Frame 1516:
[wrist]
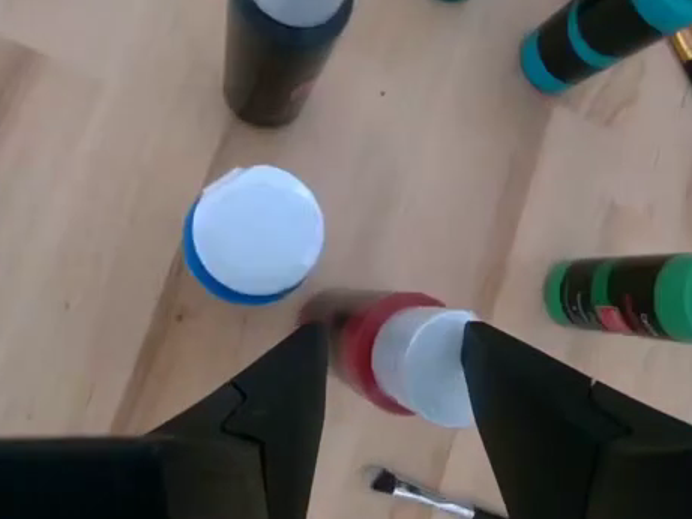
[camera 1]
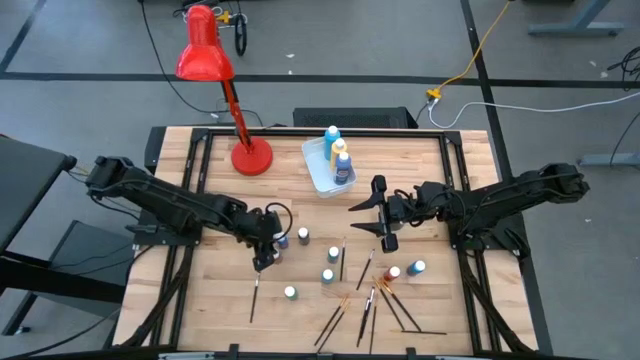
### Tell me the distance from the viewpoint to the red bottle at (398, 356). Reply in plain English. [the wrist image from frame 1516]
It's about 10.8 cm away.

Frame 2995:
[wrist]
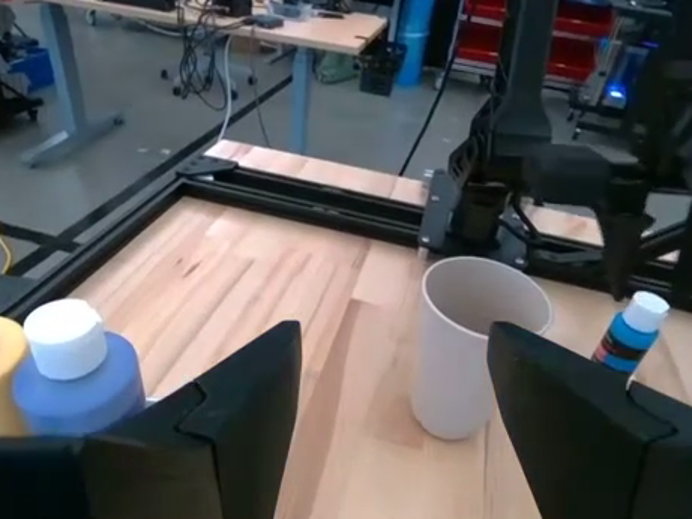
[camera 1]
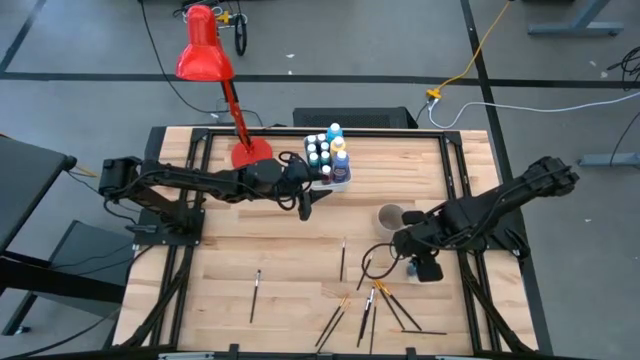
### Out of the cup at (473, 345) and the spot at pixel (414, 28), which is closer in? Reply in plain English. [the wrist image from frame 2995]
the cup at (473, 345)

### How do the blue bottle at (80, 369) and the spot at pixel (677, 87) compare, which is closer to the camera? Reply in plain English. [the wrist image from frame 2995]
The nearer one is the blue bottle at (80, 369).

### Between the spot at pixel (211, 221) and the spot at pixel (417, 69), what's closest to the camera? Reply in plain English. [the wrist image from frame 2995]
The spot at pixel (211, 221) is closer to the camera.

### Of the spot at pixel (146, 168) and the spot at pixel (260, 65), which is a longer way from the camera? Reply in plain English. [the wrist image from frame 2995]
The spot at pixel (260, 65) is deeper.

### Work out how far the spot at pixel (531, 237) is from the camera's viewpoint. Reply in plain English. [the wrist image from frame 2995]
Roughly 57.7 cm from the viewpoint.

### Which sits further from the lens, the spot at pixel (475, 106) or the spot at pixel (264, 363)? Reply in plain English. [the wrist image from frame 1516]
It would be the spot at pixel (475, 106).

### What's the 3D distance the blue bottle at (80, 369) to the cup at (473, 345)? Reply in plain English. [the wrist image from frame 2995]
About 20.6 cm, straight-line.

